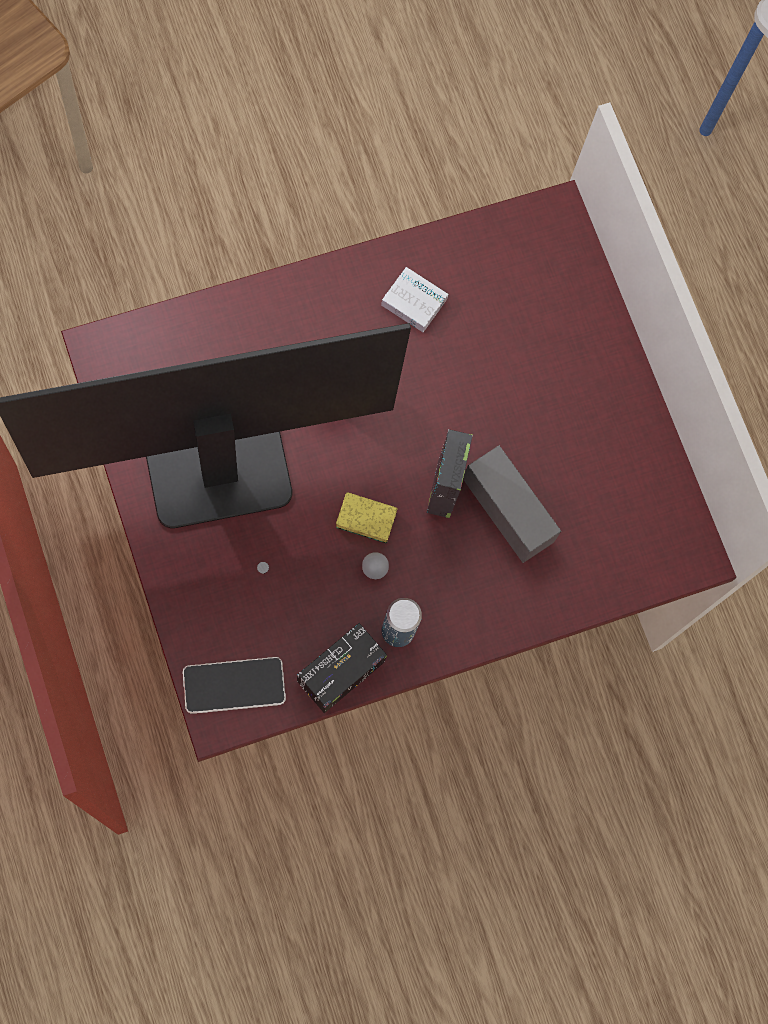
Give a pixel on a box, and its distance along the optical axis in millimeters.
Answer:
(341,667), 2472 millimeters

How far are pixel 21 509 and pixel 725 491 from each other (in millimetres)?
1279

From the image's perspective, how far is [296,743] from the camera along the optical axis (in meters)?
3.136

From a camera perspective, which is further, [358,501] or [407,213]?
[407,213]

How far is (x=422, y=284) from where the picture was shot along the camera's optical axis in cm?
269.3

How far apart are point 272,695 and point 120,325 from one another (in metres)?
0.665

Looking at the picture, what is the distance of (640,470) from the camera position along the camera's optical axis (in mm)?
2660

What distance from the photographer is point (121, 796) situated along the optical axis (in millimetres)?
3089

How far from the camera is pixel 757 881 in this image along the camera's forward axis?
10.249ft

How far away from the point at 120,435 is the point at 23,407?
0.220m

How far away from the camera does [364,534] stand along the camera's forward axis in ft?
8.484

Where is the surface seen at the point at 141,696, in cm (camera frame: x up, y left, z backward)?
(-35.8, 47.1, -314.1)

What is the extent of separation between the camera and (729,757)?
3.183m

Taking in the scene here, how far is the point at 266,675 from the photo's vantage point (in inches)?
99.37

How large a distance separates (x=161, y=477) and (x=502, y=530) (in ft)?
1.818

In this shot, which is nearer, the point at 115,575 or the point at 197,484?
the point at 197,484

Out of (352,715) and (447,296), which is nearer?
(447,296)

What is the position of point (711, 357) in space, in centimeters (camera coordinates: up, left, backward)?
(23.6, -49.9, -246.5)

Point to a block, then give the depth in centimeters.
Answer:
(511,504), 255.0 centimeters
